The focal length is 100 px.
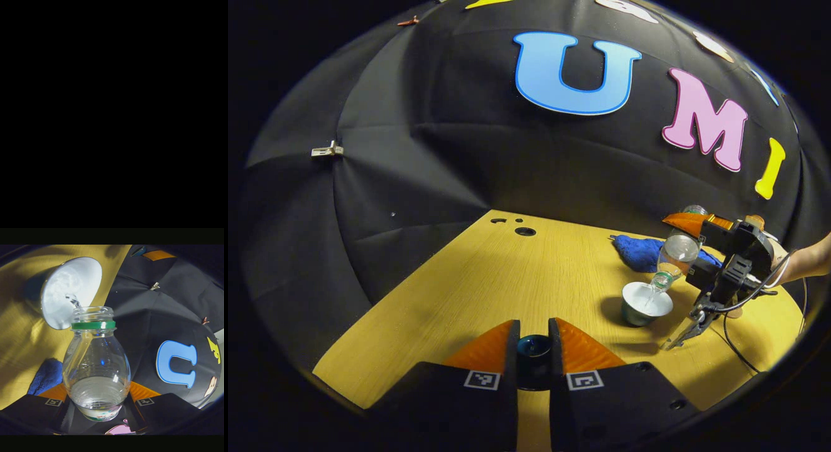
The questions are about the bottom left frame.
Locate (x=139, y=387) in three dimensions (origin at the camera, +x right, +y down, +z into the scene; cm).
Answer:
(3.4, 6.2, 10.1)

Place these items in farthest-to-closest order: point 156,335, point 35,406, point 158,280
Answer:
point 158,280 → point 156,335 → point 35,406

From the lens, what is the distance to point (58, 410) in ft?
0.16

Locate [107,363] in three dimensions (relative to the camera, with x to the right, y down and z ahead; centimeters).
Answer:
(-0.3, 2.0, 7.4)

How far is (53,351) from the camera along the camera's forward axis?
0.21 meters

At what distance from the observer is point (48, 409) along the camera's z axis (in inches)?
1.84

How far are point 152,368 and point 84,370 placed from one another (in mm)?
345

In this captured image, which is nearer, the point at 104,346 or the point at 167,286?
the point at 104,346

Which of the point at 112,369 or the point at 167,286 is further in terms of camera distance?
the point at 167,286

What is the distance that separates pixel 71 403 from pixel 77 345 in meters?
0.07

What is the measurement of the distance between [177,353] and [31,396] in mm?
474

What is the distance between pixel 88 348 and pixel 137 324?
1.182 ft

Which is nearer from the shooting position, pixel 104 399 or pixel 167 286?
pixel 104 399

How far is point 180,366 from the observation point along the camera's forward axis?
1.146 feet

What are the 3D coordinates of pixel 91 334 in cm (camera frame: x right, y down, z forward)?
(-1.5, -0.5, 7.4)

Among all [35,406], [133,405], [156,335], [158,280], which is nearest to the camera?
[35,406]

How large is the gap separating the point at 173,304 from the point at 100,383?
578 millimetres

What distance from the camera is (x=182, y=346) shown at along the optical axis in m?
0.37

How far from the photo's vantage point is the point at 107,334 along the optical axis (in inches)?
3.12

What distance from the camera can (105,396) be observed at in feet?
0.24

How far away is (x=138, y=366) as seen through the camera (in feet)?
1.17

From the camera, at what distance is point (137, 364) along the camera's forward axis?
1.178ft
